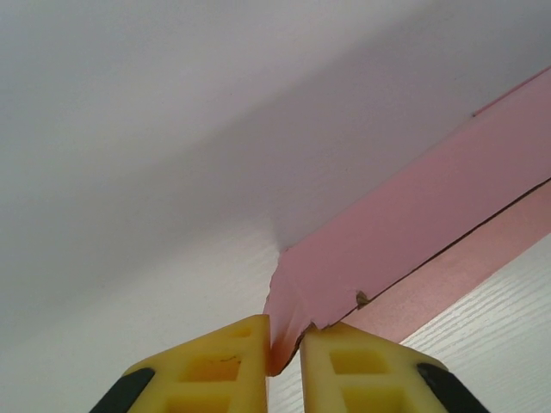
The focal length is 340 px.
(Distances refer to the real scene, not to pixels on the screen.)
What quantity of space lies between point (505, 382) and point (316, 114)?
20.2cm

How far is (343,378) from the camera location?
0.061m

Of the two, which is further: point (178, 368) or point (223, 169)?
point (223, 169)

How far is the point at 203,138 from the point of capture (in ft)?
0.704

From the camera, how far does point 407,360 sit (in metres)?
0.064

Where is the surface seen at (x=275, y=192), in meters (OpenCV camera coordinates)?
(0.002, -0.009, 0.212)

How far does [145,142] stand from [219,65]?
2.69 inches

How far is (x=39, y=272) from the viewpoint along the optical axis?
21.1 centimetres

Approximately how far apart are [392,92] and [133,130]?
167 millimetres

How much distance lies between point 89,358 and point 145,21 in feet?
0.715

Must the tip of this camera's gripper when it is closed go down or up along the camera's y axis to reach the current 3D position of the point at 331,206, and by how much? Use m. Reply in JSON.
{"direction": "up", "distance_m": 0.035}

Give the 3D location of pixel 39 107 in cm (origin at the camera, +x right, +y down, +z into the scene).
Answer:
(-15.2, -6.4, 21.7)

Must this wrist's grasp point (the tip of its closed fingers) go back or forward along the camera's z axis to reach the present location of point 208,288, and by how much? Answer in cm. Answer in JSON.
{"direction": "forward", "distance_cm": 11.7}

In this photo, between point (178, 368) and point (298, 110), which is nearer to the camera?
point (178, 368)

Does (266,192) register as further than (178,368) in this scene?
Yes

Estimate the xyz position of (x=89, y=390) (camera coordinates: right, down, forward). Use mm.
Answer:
(-114, 114, 207)

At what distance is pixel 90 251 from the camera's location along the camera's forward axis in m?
0.212

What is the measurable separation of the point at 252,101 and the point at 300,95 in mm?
31

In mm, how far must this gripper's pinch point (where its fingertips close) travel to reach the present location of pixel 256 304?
119

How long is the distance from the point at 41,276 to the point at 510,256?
0.959 feet

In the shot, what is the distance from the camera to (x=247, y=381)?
2.38 inches

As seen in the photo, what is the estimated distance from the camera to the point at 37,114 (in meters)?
0.217

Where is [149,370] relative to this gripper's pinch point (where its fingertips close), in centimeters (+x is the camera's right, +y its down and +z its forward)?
(-2.5, -0.3, -2.9)

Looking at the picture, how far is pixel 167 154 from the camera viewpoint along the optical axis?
0.214m

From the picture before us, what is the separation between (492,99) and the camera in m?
0.213
